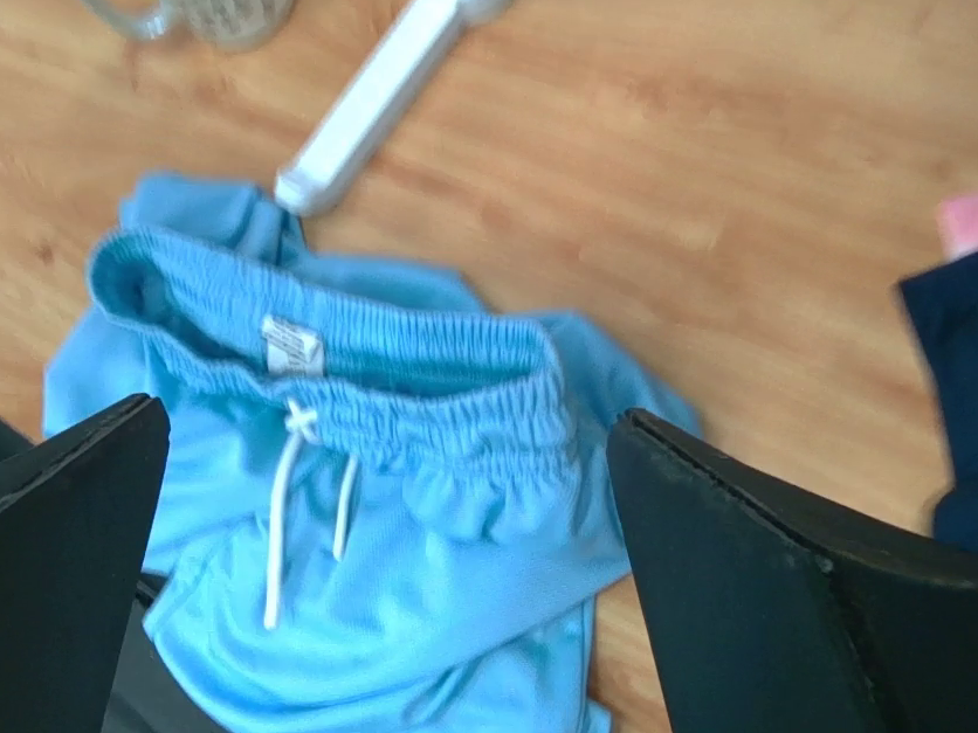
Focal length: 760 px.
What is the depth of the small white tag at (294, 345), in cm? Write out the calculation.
True size ~ 3.0 cm
Edges: (267, 345), (323, 347)
Apparent size = sqrt((323 - 267)**2 + (347 - 345)**2) = 56 px
Distance = focal length * true size / apparent size = 760 * 3.0 / 56 = 40.7 cm
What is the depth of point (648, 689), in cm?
35.7
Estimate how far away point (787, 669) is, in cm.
8.1
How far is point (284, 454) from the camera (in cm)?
40.3
